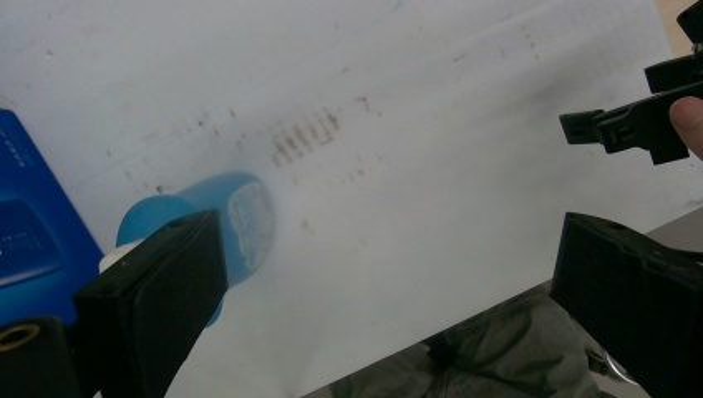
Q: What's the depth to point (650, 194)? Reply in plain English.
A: Close to 35.5 cm.
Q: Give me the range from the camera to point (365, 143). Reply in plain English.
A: Depth: 34.4 cm.
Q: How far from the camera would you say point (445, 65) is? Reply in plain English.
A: Close to 33.4 cm.
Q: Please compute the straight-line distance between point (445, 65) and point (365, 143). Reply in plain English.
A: About 10.3 cm apart.
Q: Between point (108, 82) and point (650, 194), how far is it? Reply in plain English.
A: It's about 53.5 cm.
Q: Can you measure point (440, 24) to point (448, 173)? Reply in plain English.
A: Roughly 13.8 cm.
